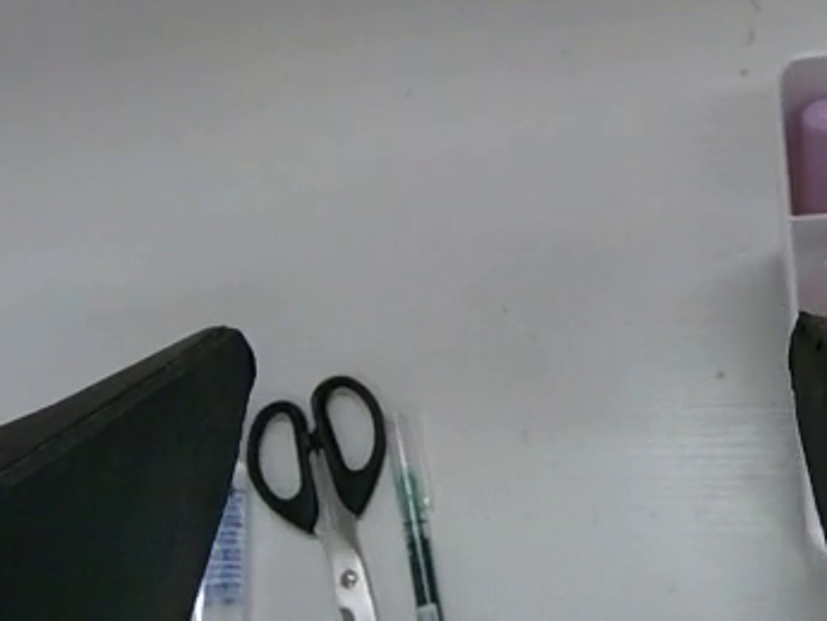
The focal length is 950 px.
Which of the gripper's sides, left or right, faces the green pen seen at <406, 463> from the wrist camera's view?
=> left
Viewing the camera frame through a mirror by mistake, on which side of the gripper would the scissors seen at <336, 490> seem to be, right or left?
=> right
